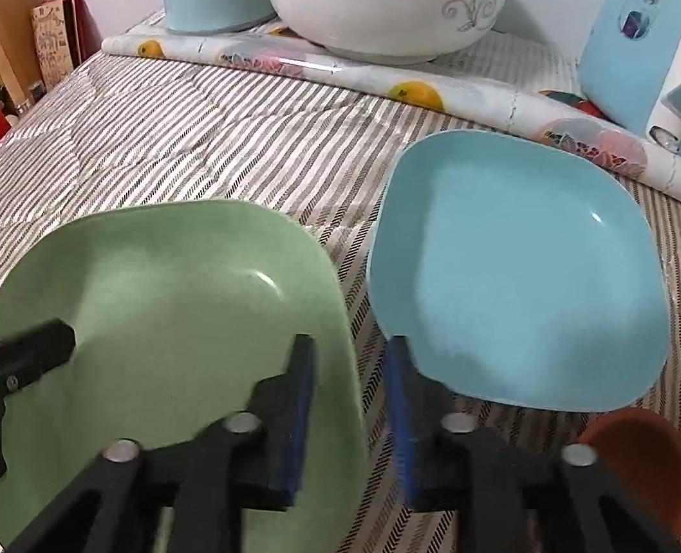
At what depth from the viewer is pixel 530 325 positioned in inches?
6.54

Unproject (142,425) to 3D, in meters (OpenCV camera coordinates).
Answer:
(-0.076, 0.059, 0.133)

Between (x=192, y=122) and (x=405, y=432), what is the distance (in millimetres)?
250

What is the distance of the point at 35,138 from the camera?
25.9 cm

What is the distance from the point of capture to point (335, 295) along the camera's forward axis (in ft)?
0.441

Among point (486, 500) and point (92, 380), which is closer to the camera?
point (486, 500)

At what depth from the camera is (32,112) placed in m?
0.279

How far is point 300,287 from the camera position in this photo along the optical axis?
152 millimetres

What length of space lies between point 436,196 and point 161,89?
0.239m

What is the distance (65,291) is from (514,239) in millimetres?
219

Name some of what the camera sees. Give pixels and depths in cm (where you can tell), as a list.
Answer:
- brown bowl (638,453): 11.4 cm
- blue kettle (671,28)
- fruit-print mat (407,86): 23.5 cm
- striped cloth (188,144): 23.7 cm
- blue square plate (516,266): 18.2 cm

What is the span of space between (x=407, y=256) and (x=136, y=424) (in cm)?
13.8

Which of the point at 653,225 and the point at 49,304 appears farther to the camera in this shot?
the point at 653,225

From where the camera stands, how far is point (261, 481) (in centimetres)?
6.7

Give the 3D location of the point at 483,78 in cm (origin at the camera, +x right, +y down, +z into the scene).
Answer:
(10.4, -14.3, 25.1)

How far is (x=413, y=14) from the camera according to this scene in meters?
0.202

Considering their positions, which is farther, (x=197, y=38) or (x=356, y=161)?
(x=197, y=38)

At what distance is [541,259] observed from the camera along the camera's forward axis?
183 mm
